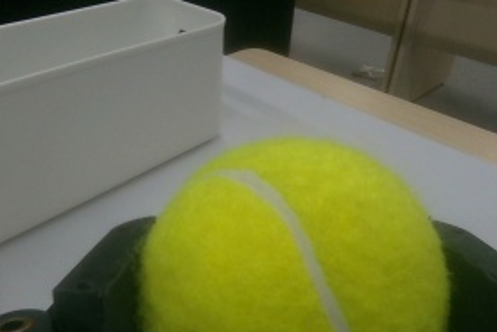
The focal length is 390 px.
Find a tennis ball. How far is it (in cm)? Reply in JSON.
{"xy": [295, 295], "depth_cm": 6.5}
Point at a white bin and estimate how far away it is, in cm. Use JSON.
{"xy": [33, 110], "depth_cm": 21.0}
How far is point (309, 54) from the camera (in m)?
2.26
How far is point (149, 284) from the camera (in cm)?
7.7
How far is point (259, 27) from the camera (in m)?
1.29
